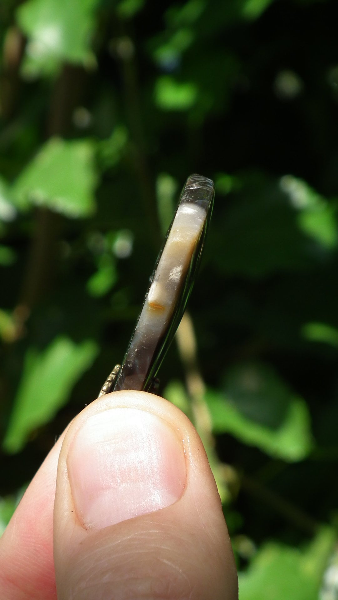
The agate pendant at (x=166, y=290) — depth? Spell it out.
Eleven centimetres
